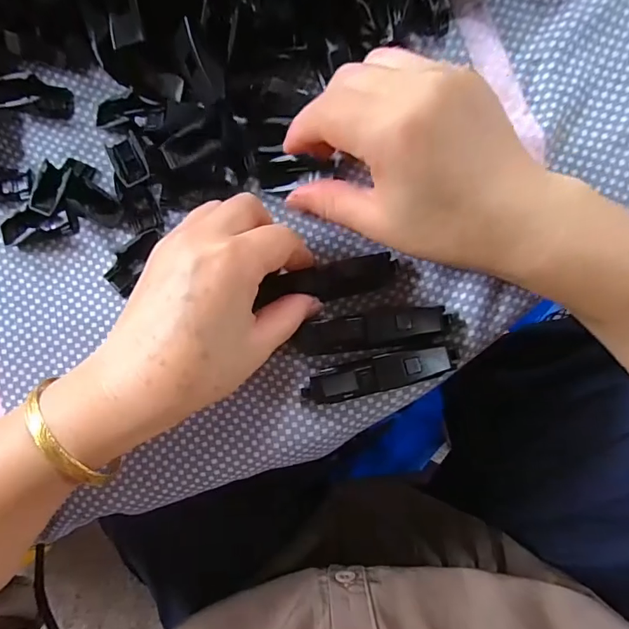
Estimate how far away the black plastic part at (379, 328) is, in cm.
23.8
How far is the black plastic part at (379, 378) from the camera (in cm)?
23.6
